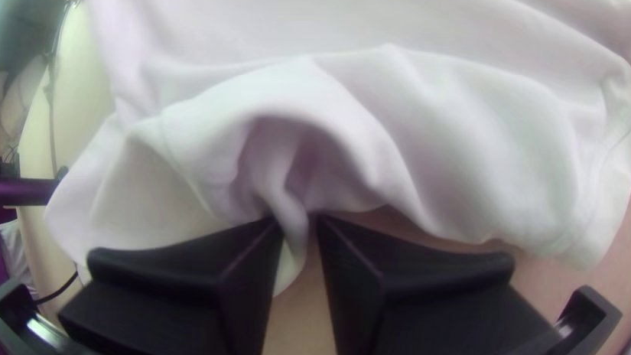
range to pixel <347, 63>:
96mm
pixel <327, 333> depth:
116mm
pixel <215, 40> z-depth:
118mm
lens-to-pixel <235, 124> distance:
80mm
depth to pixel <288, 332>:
122mm
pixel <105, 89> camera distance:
160mm
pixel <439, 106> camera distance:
83mm
